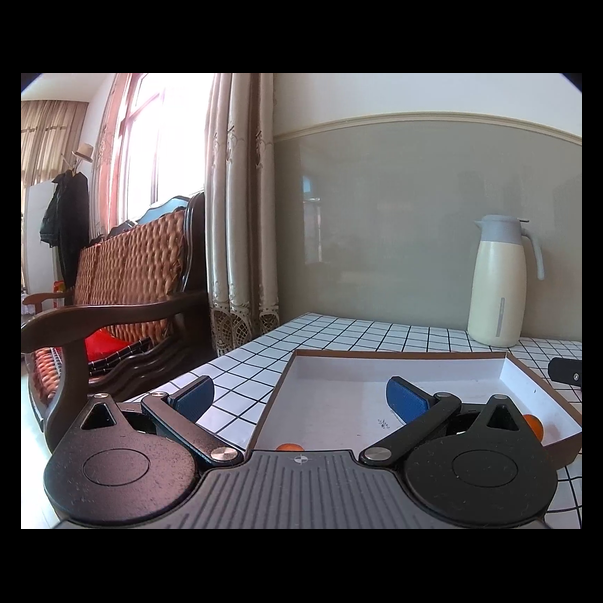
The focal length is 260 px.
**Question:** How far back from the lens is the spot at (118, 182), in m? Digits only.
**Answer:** 1.402

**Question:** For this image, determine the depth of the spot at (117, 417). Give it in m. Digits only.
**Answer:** 0.067

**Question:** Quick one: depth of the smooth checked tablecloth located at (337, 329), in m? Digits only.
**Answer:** 0.601

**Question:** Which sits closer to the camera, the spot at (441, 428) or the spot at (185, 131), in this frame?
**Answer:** spot at (441, 428)

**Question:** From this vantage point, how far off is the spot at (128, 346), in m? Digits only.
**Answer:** 0.698

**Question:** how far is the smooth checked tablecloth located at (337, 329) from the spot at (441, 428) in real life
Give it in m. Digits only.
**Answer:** 0.528

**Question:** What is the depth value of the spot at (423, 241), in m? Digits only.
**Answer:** 0.581

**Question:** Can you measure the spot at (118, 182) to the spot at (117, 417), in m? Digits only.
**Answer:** 2.118

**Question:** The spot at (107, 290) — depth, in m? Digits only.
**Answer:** 1.071

